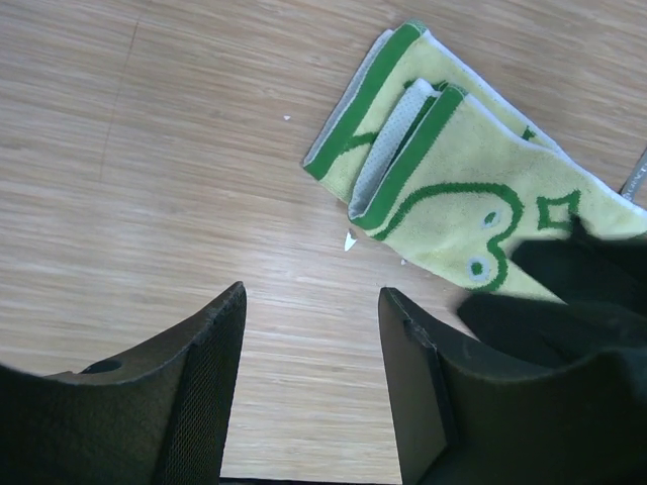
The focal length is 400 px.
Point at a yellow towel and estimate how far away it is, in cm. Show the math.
Position in the image: (463, 189)
Edge pixels: (447, 279), (536, 144)
Span in the image = sqrt((536 - 447)^2 + (279 - 144)^2) = 162 px
True span: about 11.7 cm
Depth = focal length * true span / span in the image = 400 * 11.7 / 162 = 28.9 cm
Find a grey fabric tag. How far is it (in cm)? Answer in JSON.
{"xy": [630, 182], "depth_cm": 32.6}
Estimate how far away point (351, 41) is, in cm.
26.4
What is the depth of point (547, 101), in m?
0.30
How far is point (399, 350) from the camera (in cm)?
11.2
